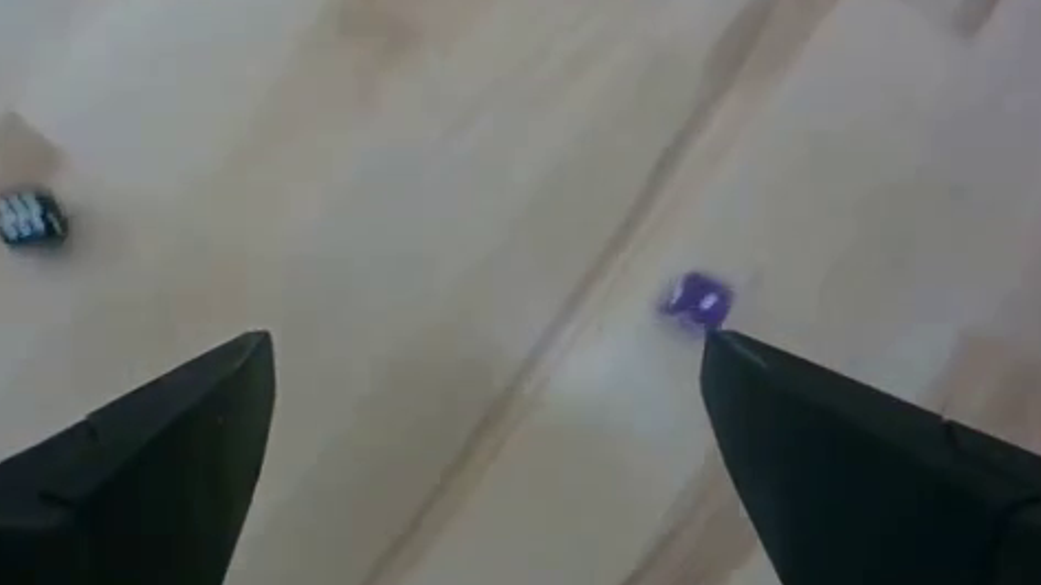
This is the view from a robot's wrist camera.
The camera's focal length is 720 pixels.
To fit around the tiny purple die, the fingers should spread 18 millimeters.
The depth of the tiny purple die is 208 millimeters.
